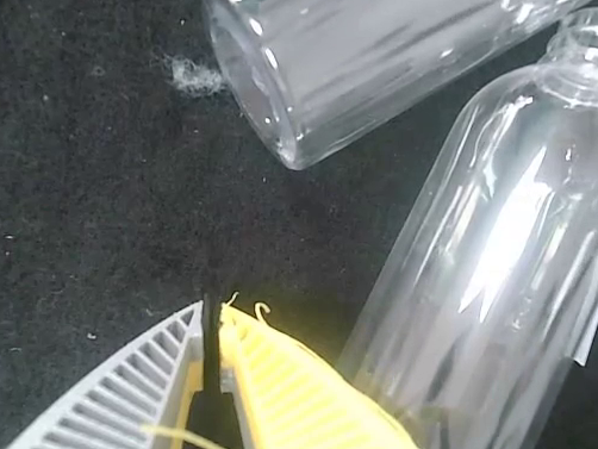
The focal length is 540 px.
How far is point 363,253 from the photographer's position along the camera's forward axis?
14.6 cm

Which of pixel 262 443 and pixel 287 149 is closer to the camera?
pixel 262 443

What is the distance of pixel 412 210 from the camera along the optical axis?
0.482 ft

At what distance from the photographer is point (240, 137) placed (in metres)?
0.146

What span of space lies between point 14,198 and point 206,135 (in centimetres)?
5.3

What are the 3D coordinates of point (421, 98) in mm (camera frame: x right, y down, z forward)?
(33, -34, 148)

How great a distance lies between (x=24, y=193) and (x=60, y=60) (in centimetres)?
3.7

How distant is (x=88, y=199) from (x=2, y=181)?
0.023 meters

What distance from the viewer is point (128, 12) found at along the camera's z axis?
146 millimetres

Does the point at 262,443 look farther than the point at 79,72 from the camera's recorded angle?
No

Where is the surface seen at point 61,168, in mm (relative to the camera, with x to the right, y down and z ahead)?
(-63, -15, 141)

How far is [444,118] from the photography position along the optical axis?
15.0 cm

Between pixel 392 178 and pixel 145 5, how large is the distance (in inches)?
3.20

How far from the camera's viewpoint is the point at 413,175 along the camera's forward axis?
0.149m

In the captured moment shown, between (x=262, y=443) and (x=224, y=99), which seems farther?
(x=224, y=99)

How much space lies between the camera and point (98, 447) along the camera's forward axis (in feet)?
0.272

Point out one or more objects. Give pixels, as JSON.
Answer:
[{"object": "bottle", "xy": [508, 295]}]

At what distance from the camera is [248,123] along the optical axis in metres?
0.146
